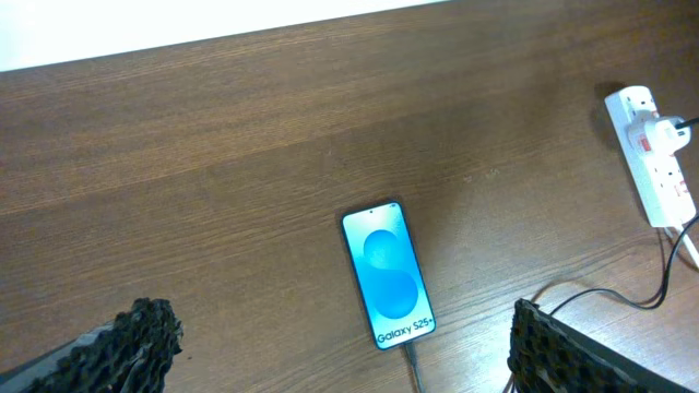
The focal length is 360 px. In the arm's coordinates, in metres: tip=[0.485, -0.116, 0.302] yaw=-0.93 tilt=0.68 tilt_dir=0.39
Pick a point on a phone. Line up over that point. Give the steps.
Phone: pixel (375, 228)
Where the gripper would land: (291, 281)
Gap right in the picture ≈ 0.093 m
Gap up in the picture ≈ 0.060 m
Picture right, in the arm's axes = (cos(yaw), sin(yaw)) = (cos(-0.93), sin(-0.93)) = (0.598, -0.802)
Picture up, in the arm's axes = (-sin(yaw), cos(yaw)) = (0.802, 0.598)
Move = gap right × picture right + gap up × picture up = 0.093 × (0.598, -0.802) + 0.060 × (0.802, 0.598) = (0.104, -0.039) m
New position = tip + move = (0.485, -0.116) + (0.104, -0.039) = (0.589, -0.155) m
Distance to move = √(0.104² + (-0.039)²) = 0.111 m
Lined up to begin with (within 0.02 m)? 0.111 ≥ 0.02, so no
